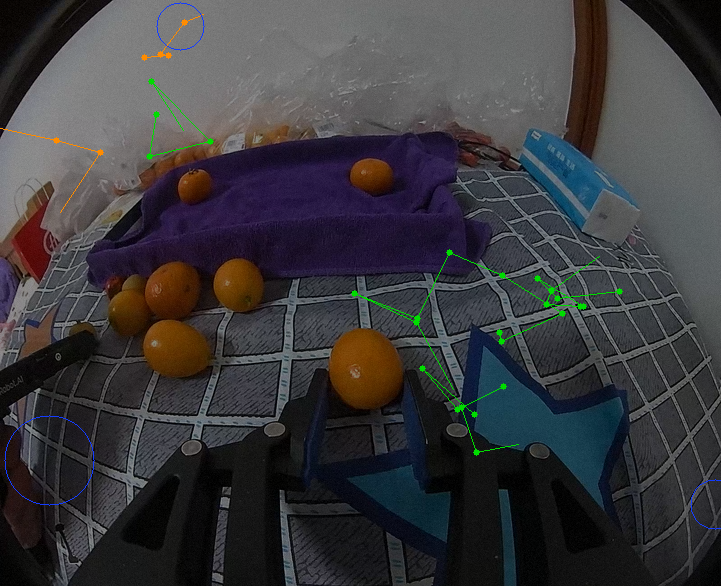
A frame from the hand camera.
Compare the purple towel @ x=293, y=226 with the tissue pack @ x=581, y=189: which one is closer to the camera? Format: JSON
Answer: {"value": "purple towel"}
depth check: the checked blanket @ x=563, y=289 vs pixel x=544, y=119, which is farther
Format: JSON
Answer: {"value": "pixel x=544, y=119"}
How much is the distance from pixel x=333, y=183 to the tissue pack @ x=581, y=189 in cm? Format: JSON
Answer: {"value_cm": 25.1}
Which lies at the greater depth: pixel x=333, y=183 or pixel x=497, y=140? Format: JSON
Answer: {"value": "pixel x=497, y=140"}
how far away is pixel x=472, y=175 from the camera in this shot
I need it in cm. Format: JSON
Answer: {"value_cm": 27.7}
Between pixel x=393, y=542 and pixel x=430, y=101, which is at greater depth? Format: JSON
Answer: {"value": "pixel x=430, y=101"}
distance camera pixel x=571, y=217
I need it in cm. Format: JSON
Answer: {"value_cm": 21.4}
